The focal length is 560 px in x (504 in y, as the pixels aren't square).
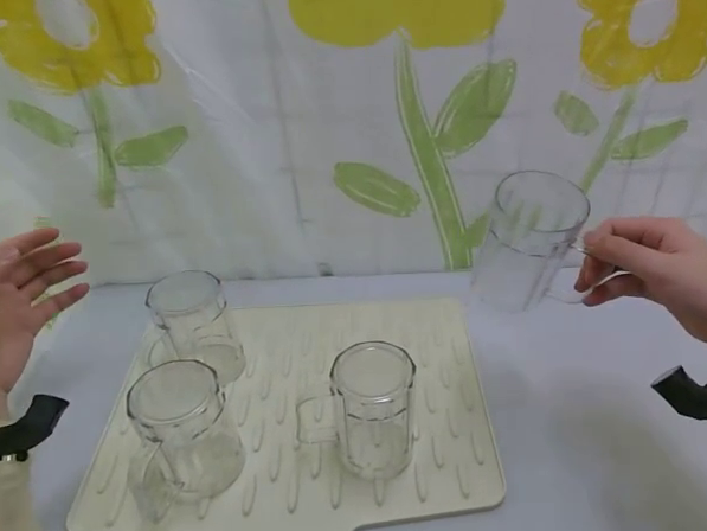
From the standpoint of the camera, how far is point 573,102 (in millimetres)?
608

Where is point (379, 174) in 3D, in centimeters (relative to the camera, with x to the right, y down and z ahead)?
(3.3, -12.2, 67.0)

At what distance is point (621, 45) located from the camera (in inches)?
22.23

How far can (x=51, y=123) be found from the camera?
613 mm

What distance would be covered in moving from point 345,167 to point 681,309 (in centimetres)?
40.0

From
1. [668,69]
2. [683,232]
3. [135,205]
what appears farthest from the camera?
[135,205]

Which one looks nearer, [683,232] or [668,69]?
[683,232]

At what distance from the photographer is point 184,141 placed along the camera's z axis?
25.46 inches

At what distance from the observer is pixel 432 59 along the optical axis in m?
0.58

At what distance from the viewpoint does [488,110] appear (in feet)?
2.03

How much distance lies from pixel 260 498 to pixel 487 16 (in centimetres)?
56.5

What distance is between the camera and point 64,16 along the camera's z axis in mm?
536

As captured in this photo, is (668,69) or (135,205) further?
(135,205)

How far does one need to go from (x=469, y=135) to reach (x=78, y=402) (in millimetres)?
576

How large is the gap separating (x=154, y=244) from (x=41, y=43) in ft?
0.94

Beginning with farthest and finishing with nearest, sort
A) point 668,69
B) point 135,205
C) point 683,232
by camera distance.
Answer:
point 135,205, point 668,69, point 683,232

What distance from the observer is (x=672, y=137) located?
2.095 ft

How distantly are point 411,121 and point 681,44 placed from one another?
1.010 feet

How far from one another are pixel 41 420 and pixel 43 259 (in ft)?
0.59

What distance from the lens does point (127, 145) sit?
2.104ft

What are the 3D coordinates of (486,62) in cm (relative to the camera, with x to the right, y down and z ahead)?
(14.3, -24.3, 57.8)

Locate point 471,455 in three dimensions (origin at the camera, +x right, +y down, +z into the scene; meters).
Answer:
(0.119, 0.207, 0.565)
